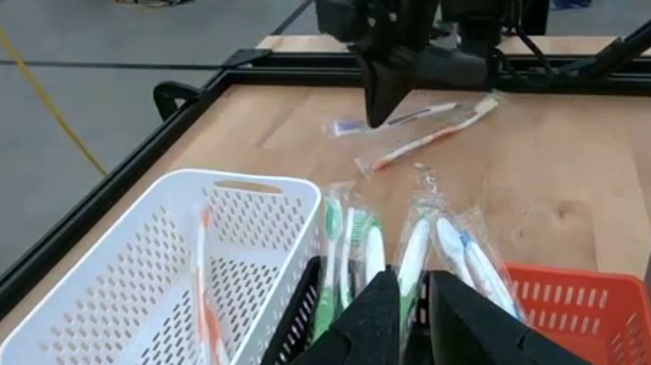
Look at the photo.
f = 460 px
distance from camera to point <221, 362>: 33.0 cm.
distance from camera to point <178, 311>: 38.2 cm.
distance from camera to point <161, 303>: 38.7 cm.
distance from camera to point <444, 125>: 53.4 cm.
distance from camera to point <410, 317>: 29.2 cm.
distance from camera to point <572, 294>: 28.6 cm.
